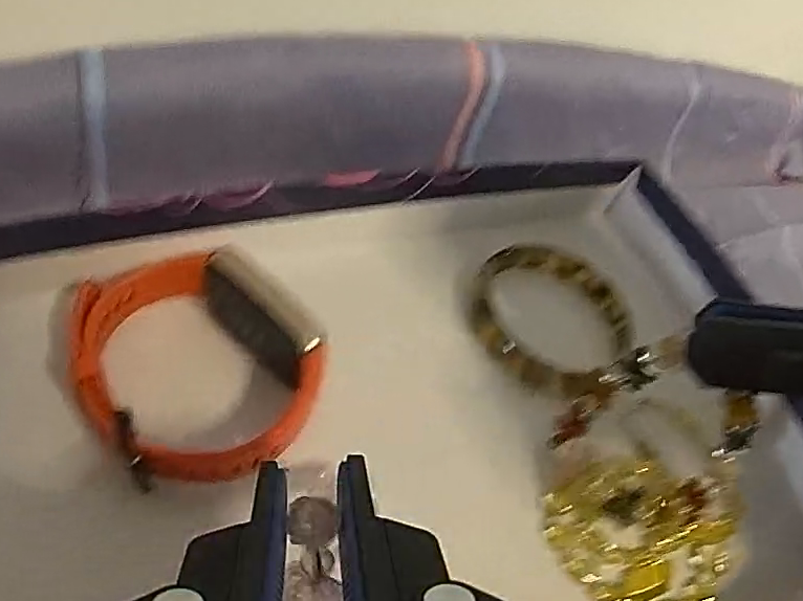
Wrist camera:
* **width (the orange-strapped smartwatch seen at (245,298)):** 6.5 cm
